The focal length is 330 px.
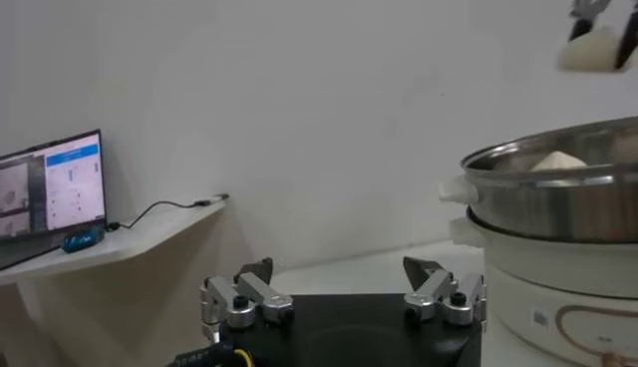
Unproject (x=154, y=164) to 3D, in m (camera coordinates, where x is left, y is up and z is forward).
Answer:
(0.425, 0.057, 0.824)

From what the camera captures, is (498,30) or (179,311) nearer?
(498,30)

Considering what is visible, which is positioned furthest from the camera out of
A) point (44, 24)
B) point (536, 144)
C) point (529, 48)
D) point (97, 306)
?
point (97, 306)

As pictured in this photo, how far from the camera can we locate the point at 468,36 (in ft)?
2.22

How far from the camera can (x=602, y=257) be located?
29.3 centimetres

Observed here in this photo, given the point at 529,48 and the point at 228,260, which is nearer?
the point at 529,48

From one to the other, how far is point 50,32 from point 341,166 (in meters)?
0.78

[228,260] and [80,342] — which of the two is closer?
[228,260]

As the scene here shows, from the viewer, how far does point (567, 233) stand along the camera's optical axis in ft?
1.00

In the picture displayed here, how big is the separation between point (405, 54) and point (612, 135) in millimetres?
394

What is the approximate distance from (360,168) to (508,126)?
330mm

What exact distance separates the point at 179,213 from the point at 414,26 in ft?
2.11

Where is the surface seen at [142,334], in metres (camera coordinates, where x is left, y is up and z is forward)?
(0.513, -0.421, 0.924)

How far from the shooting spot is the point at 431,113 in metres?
0.71

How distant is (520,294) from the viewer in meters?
0.37

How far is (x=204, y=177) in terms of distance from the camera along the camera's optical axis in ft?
2.67

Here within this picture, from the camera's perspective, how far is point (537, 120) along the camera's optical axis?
0.69m

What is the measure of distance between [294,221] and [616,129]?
620 mm

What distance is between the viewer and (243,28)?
73.4cm

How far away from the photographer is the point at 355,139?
0.75 metres

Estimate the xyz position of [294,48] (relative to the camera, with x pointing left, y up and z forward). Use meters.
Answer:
(0.061, 0.307, 0.727)

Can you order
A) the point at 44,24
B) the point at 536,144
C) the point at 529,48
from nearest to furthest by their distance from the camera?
the point at 536,144
the point at 529,48
the point at 44,24

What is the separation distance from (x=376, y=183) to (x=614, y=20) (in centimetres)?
56.0
